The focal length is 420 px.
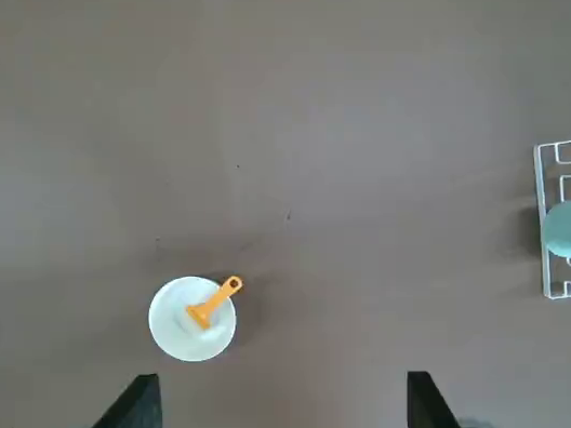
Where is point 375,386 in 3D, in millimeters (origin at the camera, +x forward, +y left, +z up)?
(620, -138, -263)

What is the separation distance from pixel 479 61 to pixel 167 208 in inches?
19.42

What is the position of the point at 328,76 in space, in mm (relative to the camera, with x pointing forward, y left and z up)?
(594, -61, 194)

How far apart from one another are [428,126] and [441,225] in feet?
0.472

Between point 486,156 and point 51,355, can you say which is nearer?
point 486,156

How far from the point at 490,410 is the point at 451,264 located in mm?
241

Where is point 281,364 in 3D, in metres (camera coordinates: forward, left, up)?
(0.623, 0.005, -0.227)

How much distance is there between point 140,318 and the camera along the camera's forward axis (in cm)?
62.5

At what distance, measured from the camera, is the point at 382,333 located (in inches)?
24.21

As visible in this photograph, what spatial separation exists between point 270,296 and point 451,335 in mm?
279

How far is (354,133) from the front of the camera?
0.598 m

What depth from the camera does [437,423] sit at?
0.101 metres

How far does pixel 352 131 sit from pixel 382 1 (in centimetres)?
18.4

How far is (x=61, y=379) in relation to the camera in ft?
2.078

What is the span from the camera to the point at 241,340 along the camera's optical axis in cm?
62.3

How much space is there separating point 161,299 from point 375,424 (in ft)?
1.224

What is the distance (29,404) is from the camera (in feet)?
2.090

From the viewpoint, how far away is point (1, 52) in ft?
1.991

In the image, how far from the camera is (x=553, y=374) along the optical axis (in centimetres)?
61.0
